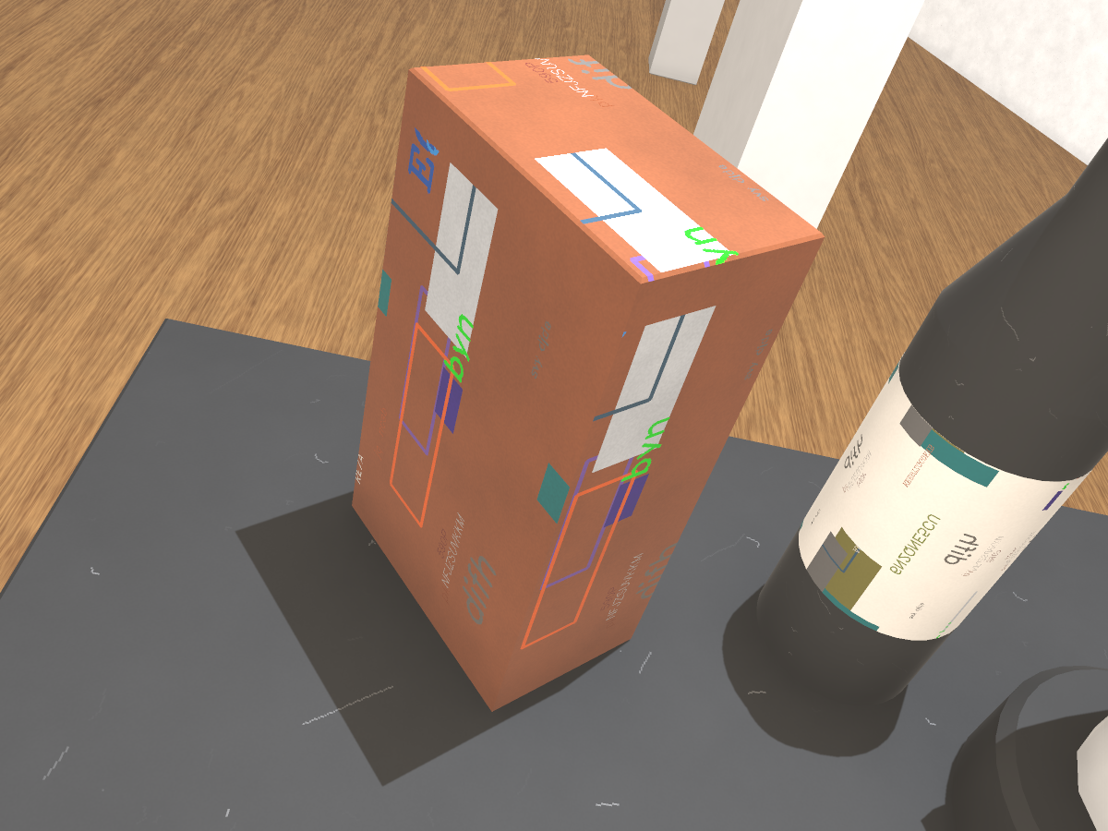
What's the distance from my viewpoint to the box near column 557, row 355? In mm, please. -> 222 millimetres.
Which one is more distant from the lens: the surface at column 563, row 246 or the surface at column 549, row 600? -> The surface at column 549, row 600.
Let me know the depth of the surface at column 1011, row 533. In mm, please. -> 275 millimetres.
